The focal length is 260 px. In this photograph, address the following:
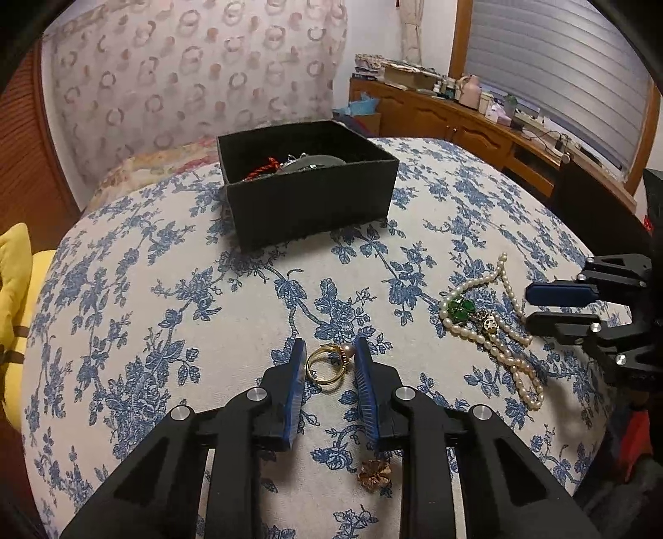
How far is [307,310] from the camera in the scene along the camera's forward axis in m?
0.15

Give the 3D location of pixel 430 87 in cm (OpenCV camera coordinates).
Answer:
(70.1, -137.7, 130.7)

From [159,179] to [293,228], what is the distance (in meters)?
1.04

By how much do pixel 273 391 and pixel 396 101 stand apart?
195.7cm

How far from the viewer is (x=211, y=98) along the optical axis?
53.68 inches

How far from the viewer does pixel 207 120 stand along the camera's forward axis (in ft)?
4.85

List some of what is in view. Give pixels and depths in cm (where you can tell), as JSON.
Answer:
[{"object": "black box", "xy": [307, 199], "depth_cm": 17.0}, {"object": "green pendant", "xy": [462, 309], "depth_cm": 14.9}, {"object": "pearl necklace", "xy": [509, 360]}, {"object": "blue-flowered cloth", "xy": [166, 332], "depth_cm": 13.5}, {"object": "yellow cushion", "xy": [17, 282]}, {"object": "wooden cabinet", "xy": [477, 125], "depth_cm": 103.4}]

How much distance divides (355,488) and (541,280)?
230 millimetres

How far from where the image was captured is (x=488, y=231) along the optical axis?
22.1 centimetres

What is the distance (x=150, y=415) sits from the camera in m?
0.10

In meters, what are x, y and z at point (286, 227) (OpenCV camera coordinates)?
(-0.033, -0.040, 0.180)

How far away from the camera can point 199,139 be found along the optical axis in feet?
5.12

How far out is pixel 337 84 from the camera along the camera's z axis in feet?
5.65

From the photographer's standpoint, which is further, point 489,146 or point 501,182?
point 489,146

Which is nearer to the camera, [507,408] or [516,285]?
[507,408]

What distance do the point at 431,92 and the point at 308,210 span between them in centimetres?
179.5

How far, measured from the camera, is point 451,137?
1.22m

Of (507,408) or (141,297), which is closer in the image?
(507,408)
